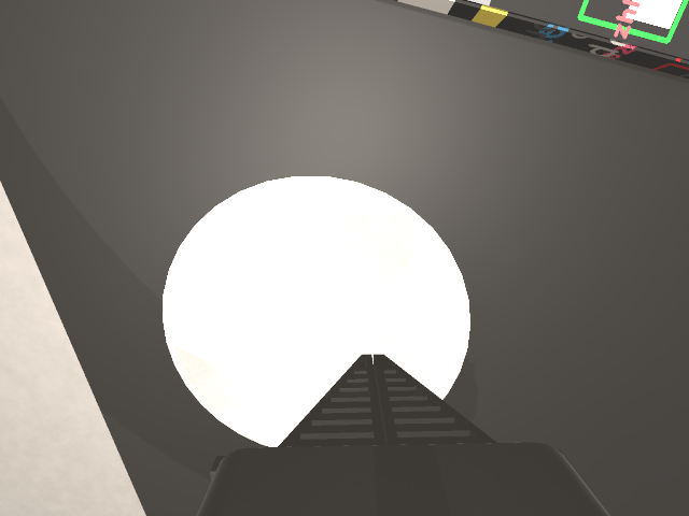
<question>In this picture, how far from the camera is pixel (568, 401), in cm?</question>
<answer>around 17.9 centimeters</answer>
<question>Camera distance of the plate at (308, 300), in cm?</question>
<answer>around 16.3 centimeters</answer>
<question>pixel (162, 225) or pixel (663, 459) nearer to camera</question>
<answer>pixel (162, 225)</answer>
